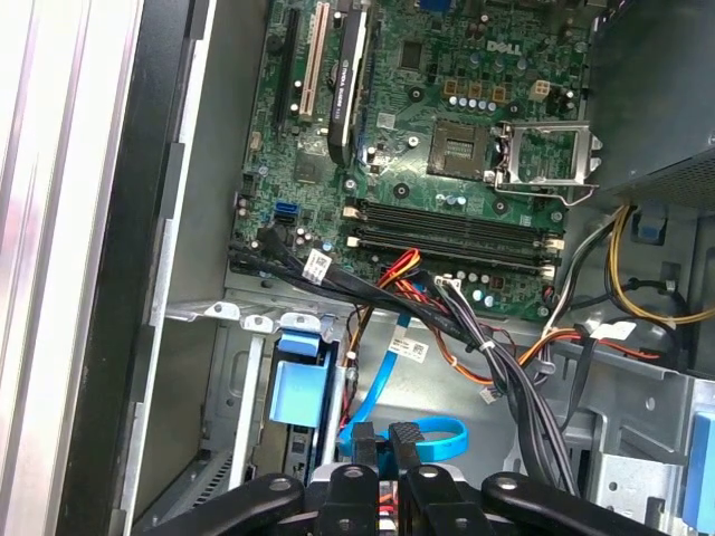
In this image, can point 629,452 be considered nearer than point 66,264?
Yes

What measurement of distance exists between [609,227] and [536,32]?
15.8 cm

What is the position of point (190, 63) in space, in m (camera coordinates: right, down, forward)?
(-0.069, -0.088, 0.184)

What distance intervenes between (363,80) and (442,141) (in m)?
0.087

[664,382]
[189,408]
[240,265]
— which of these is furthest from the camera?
[240,265]

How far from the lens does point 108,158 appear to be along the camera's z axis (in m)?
0.355

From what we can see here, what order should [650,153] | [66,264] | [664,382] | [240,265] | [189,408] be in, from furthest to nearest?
[66,264]
[240,265]
[189,408]
[650,153]
[664,382]

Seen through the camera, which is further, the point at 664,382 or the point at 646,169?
the point at 646,169

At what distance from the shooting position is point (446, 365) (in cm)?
34.8

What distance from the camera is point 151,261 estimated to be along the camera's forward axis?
0.180 m

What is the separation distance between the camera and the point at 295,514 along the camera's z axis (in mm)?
101

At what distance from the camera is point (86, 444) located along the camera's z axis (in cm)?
17.5

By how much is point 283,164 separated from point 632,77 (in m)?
0.244

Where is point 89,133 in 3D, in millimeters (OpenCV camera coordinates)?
(-214, -113, 355)

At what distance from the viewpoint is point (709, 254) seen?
1.092 ft

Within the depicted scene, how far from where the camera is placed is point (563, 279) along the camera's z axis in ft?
1.100

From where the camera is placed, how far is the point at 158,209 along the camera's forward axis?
0.590 feet

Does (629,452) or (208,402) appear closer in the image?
(629,452)

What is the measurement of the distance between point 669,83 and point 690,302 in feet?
0.580

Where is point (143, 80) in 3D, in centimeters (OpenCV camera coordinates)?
(-8.5, -7.8, 17.8)

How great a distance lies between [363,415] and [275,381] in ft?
0.319

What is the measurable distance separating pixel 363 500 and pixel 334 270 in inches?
6.69

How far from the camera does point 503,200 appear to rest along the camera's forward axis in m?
0.333
